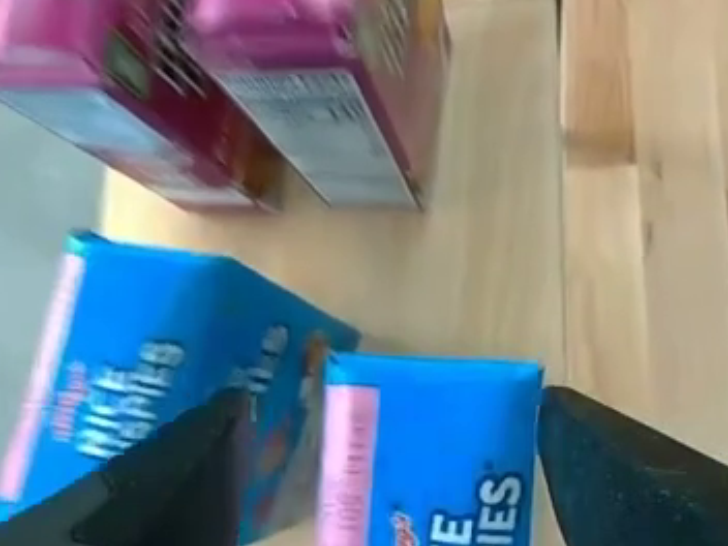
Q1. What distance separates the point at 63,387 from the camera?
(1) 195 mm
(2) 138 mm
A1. 2

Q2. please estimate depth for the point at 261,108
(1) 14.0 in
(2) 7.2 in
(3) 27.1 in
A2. 2

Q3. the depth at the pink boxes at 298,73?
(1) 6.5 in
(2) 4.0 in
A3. 1

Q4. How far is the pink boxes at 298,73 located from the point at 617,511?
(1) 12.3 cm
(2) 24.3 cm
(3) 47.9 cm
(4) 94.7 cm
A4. 1

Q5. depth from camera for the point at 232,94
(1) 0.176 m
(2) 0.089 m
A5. 1

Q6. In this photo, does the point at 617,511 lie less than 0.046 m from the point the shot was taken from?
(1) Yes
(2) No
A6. 2

